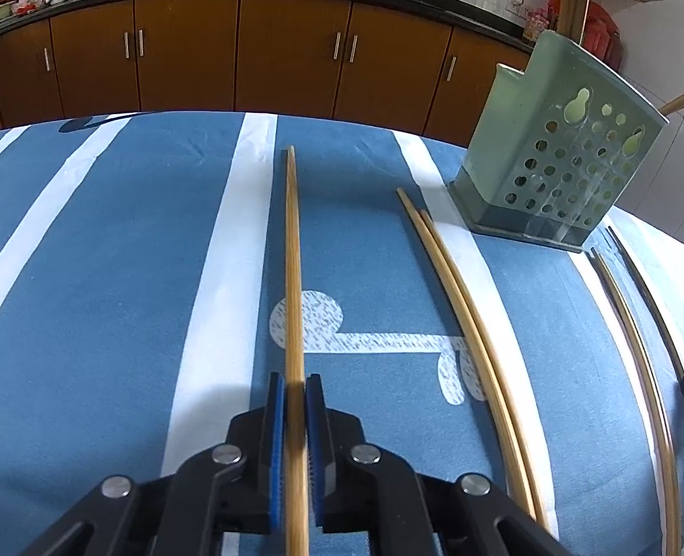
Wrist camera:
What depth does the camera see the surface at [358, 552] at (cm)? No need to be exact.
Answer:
9 centimeters
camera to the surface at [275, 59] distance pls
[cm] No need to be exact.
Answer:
108 centimeters
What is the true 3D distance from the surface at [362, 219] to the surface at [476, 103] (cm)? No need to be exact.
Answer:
138 centimeters
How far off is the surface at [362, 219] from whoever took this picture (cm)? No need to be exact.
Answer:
21 centimeters
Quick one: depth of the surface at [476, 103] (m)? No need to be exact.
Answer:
1.27 meters
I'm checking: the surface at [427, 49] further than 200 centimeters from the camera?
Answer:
no
